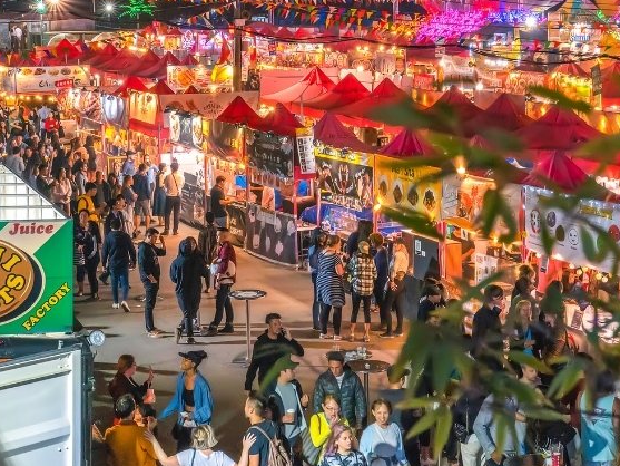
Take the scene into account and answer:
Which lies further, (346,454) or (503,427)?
(346,454)

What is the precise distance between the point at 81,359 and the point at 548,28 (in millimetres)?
39439

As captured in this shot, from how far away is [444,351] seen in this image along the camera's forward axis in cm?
181

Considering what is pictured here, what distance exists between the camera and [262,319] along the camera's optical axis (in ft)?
55.1

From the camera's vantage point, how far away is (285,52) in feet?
135

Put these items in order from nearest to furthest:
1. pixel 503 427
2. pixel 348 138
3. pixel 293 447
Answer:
pixel 503 427
pixel 293 447
pixel 348 138

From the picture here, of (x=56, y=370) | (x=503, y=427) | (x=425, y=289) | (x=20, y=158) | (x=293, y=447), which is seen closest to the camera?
(x=503, y=427)

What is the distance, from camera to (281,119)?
20.9m

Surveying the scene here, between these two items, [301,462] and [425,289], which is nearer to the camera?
[301,462]

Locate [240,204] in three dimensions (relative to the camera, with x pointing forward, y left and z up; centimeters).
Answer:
(2155, 115, 47)

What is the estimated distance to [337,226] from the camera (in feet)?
61.4

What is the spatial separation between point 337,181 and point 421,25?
96.3ft

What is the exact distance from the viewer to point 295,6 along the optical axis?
43658 mm

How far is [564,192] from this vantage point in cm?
201

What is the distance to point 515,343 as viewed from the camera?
2459 millimetres

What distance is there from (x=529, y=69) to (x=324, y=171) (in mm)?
21796

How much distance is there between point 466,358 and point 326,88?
82.5ft

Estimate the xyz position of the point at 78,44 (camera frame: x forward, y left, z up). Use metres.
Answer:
(38.52, 6.95, 5.67)

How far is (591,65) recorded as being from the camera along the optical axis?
114 ft

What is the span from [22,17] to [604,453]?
62.5m

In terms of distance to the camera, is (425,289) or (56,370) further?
(425,289)

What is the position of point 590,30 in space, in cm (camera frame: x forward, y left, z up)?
(4281, -926, 667)

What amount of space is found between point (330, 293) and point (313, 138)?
14.9ft
